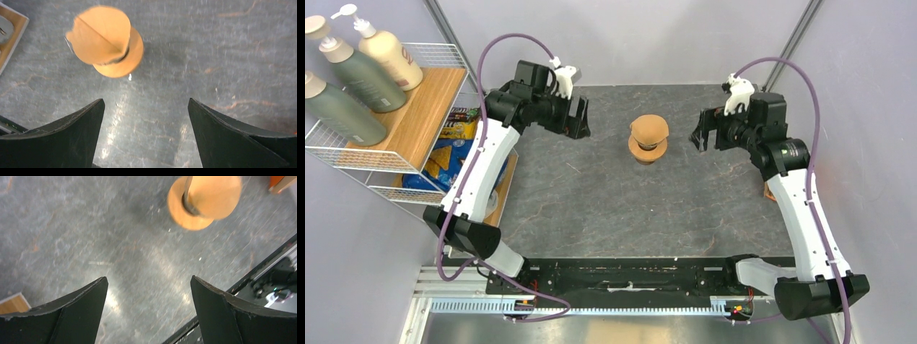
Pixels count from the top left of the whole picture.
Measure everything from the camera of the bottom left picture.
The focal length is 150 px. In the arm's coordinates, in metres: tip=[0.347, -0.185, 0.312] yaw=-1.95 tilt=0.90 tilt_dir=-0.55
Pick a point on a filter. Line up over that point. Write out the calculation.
Filter: pixel (214, 193)
Where the gripper would land: (128, 267)
Offset right in the picture ≈ 0.125 m
Offset up in the picture ≈ 0.129 m
Picture right, in the arm's axes = (cos(yaw), sin(yaw)) = (cos(-1.95), sin(-1.95)) = (-0.370, -0.929)
Picture up, in the arm's axes = (-sin(yaw), cos(yaw)) = (0.929, -0.370)
Move = offset right × picture right + offset up × picture up = 0.125 × (-0.370, -0.929) + 0.129 × (0.929, -0.370) = (0.074, -0.164) m
New position = tip + move = (0.347, -0.185) + (0.074, -0.164) = (0.421, -0.349) m
Distance to move = √(0.074² + (-0.164)²) = 0.180 m
Already lined up (within 0.02 m)? 0.180 ≥ 0.02, so no
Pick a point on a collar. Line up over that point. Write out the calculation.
Collar: pixel (178, 211)
Where the gripper would land: (128, 267)
Offset right in the picture ≈ 0.095 m
Offset up in the picture ≈ 0.123 m
Picture right, in the arm's axes = (cos(yaw), sin(yaw)) = (cos(-1.95), sin(-1.95)) = (-0.370, -0.929)
Picture up, in the arm's axes = (-sin(yaw), cos(yaw)) = (0.929, -0.370)
Move = offset right × picture right + offset up × picture up = 0.095 × (-0.370, -0.929) + 0.123 × (0.929, -0.370) = (0.079, -0.134) m
New position = tip + move = (0.347, -0.185) + (0.079, -0.134) = (0.426, -0.319) m
Distance to move = √(0.079² + (-0.134)²) = 0.156 m
Already lined up (within 0.02 m)? 0.156 ≥ 0.02, so no
